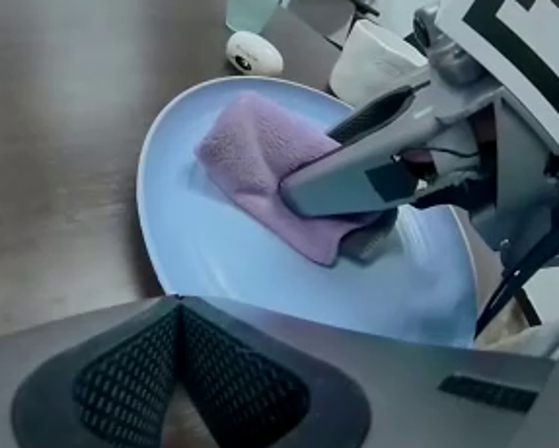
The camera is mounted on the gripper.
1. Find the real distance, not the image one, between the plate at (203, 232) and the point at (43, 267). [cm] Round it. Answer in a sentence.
The point at (43, 267) lies at a distance from the plate at (203, 232) of about 9 centimetres.
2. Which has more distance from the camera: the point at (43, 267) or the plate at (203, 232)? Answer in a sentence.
Of the plate at (203, 232) and the point at (43, 267), the one farther from the camera is the plate at (203, 232).
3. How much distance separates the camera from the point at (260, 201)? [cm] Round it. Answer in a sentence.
Relative to the camera, the point at (260, 201) sits at a depth of 19 centimetres.
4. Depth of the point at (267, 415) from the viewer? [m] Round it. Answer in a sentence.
Along the camera's viewing axis, the point at (267, 415) is 0.08 metres out.
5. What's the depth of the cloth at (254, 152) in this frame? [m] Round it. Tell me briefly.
The cloth at (254, 152) is at a depth of 0.17 metres.
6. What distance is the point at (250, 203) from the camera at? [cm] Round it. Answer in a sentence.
The distance from the camera to the point at (250, 203) is 19 centimetres.
